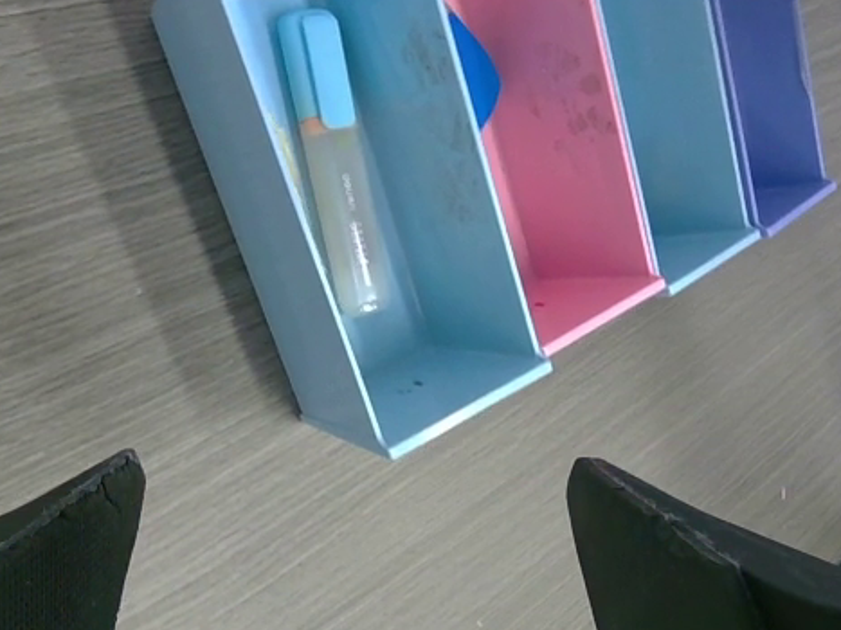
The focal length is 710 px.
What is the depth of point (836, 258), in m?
0.522
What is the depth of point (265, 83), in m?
0.273
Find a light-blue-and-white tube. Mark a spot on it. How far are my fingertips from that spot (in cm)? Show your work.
Where the fingertips would meet: at (362, 466), depth ~ 14.9 cm
Light-blue-and-white tube: at (337, 188), depth ~ 27.6 cm
Forward = object depth - fingertip depth = 27.6 - 14.9 = 12.7 cm
Right of the fingertips ~ -1.2 cm
Down from the fingertips ~ -9.3 cm
Straight-line distance = sqrt(forward**2 + right**2 + down**2) = sqrt(12.7**2 + (-1.2)**2 + (-9.3)**2) = 15.8 cm
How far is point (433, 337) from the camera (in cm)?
31.3
